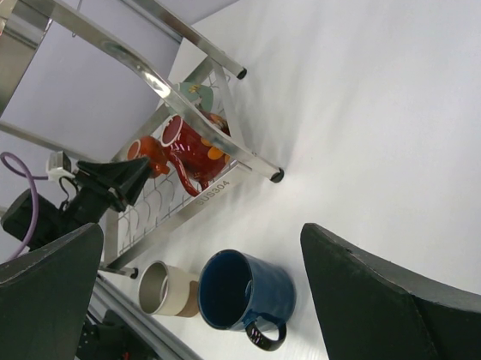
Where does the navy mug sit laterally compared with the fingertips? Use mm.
43 millimetres to the right
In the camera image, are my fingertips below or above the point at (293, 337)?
above
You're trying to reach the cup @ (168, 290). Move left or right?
left
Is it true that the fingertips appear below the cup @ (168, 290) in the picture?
no
